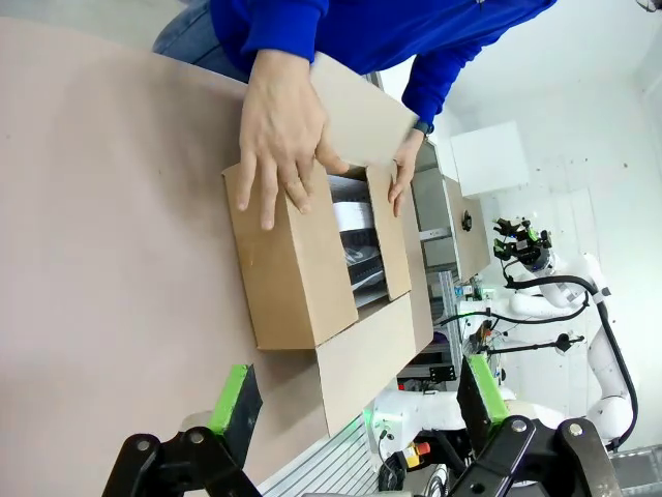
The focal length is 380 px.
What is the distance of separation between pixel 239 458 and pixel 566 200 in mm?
3565

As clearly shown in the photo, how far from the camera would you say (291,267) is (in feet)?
1.461

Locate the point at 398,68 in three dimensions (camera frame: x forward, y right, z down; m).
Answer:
(1.296, 0.258, -0.703)

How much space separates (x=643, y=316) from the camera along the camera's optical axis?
101.19 inches

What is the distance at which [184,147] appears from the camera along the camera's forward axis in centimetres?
44.3

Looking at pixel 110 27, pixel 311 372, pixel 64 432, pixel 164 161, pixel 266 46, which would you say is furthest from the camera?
pixel 110 27

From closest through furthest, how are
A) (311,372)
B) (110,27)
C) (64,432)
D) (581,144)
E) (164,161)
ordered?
(64,432) → (164,161) → (311,372) → (110,27) → (581,144)

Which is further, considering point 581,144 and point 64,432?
point 581,144

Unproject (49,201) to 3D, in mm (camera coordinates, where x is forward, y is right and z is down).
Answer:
(288, -272, -51)

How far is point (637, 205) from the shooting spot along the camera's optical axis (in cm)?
254.0

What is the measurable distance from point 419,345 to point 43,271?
36.23 inches

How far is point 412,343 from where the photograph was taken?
71.3cm

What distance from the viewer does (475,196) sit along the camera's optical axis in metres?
2.277

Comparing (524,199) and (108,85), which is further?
(524,199)

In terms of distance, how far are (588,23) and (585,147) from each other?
1418 millimetres

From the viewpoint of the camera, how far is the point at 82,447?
27.2 centimetres

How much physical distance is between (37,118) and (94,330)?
22.3cm

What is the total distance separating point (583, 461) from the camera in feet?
0.225

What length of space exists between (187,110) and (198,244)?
0.182 m

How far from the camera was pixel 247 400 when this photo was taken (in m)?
0.123

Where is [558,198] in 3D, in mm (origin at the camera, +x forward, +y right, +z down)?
(2939, 2047, -503)

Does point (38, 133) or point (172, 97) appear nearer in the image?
point (38, 133)

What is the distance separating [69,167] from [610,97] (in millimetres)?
3785
